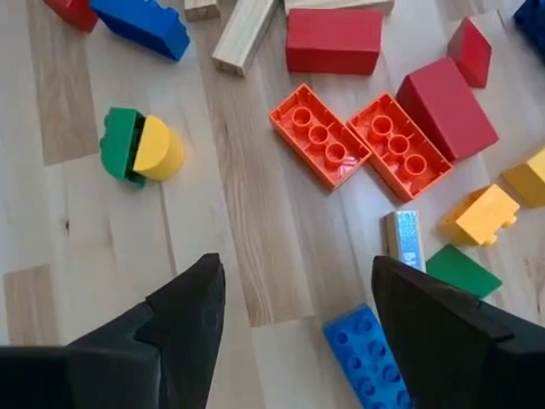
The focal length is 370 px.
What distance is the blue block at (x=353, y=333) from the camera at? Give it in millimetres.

221 mm

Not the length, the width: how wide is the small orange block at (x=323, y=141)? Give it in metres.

0.035 m

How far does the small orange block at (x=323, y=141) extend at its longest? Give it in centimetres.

6.6 cm

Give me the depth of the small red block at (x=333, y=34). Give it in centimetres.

23.8 cm

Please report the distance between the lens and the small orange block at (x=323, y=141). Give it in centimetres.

24.5 cm

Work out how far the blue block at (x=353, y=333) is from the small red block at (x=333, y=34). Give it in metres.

0.188 m

